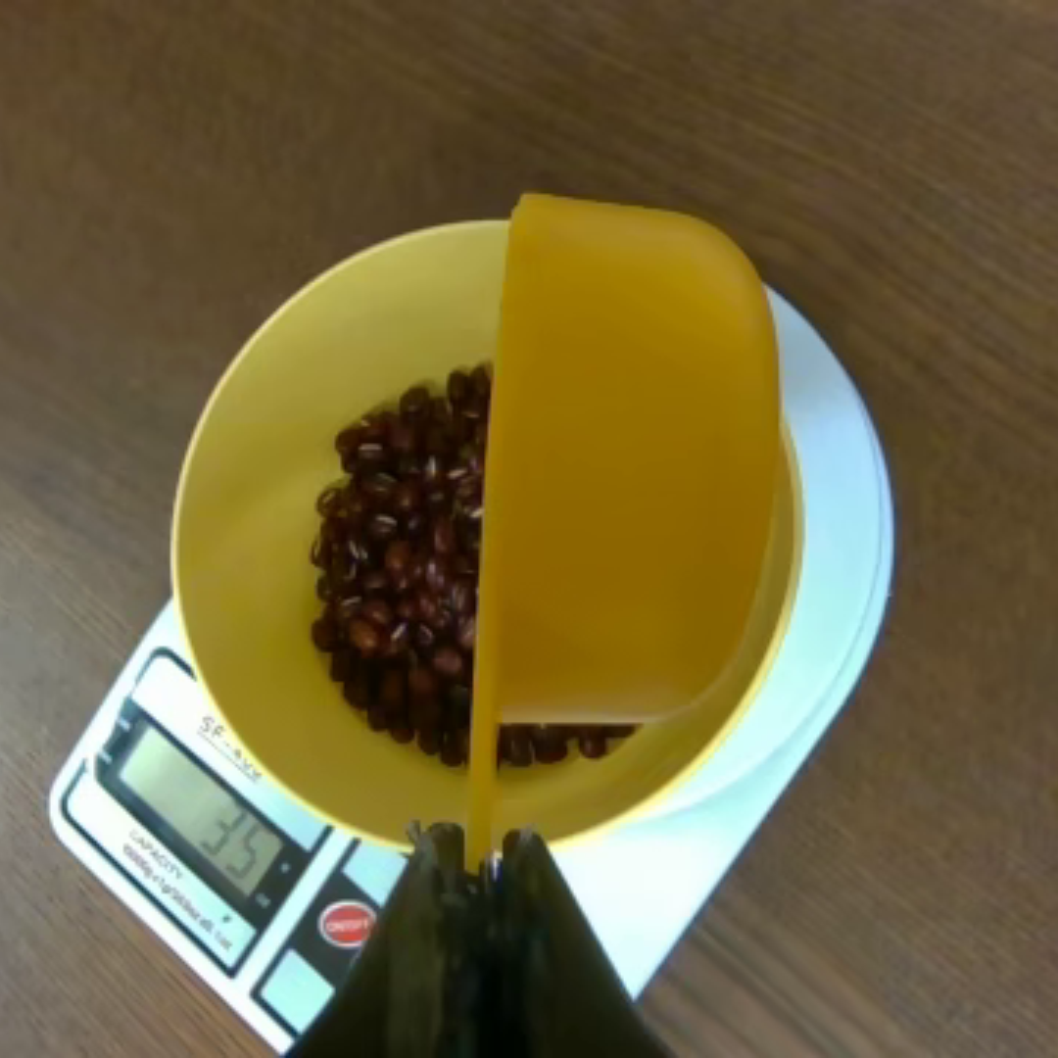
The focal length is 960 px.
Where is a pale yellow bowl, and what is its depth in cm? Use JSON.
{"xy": [389, 321], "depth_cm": 20.7}
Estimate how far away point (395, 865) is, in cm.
22.8
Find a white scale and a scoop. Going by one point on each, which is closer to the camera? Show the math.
White scale: pixel (257, 886), depth: about 23.9 cm
Scoop: pixel (630, 471), depth: about 10.2 cm
Comparison: 10.2 < 23.9
Closer to the camera: scoop
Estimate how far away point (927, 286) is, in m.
0.252
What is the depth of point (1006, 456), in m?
0.240
